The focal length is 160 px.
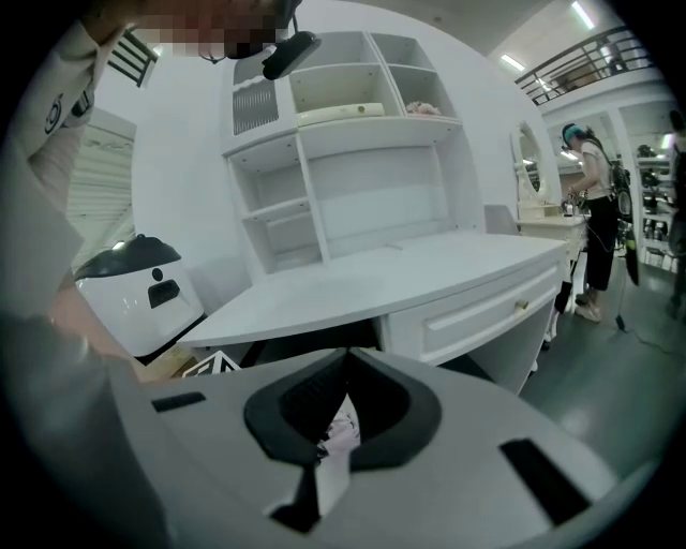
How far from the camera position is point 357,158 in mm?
699

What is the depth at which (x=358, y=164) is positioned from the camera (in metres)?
0.708

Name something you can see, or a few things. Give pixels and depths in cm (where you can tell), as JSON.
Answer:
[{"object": "closed drawer", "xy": [482, 316], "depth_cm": 24.2}, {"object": "person", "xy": [596, 214]}]

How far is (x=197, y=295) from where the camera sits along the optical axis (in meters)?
0.809

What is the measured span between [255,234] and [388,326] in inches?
23.84

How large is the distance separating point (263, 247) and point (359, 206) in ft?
1.592

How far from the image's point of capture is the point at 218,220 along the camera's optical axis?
0.720 m

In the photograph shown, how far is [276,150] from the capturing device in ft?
1.663

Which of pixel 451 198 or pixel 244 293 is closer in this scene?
pixel 244 293

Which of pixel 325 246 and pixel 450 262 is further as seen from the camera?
pixel 325 246

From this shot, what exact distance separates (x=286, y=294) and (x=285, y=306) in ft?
0.241

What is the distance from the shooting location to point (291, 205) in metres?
0.517

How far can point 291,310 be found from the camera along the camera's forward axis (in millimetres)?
270

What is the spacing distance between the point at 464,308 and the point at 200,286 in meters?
1.233

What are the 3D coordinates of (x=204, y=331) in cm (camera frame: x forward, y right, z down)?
(24.0, -27.2, 11.6)

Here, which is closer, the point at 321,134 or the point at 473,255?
the point at 473,255

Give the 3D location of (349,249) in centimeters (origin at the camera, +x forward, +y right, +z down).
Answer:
(80.0, 1.8, -10.9)

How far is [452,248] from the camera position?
44.1 centimetres
